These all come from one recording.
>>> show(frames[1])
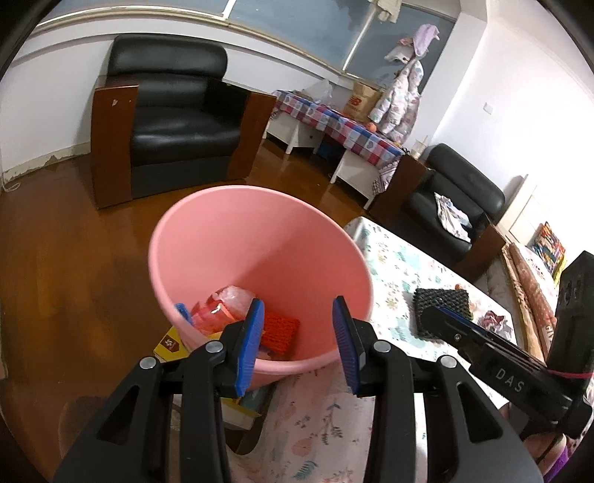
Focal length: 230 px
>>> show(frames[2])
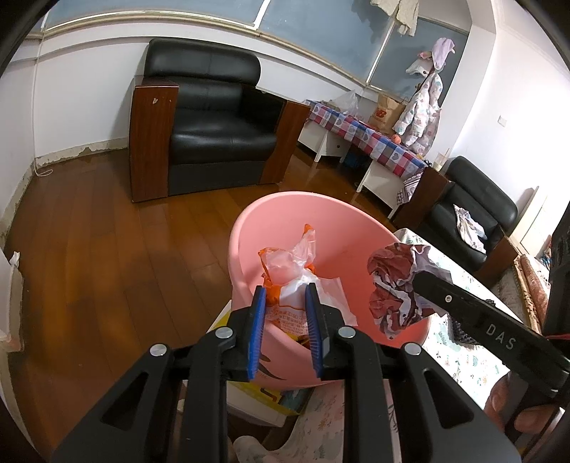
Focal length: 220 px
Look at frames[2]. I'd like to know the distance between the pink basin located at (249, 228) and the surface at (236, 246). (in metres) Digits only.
0.05
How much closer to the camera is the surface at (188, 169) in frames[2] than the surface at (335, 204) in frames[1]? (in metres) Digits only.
0.66
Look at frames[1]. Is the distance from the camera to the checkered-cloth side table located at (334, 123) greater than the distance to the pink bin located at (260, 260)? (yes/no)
Yes
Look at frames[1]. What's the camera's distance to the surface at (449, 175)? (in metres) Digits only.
1.54
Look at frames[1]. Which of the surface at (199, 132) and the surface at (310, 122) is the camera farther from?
surface at (310, 122)
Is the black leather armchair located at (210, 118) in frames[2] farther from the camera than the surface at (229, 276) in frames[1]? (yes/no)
Yes
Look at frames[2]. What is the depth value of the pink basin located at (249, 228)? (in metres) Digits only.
0.22
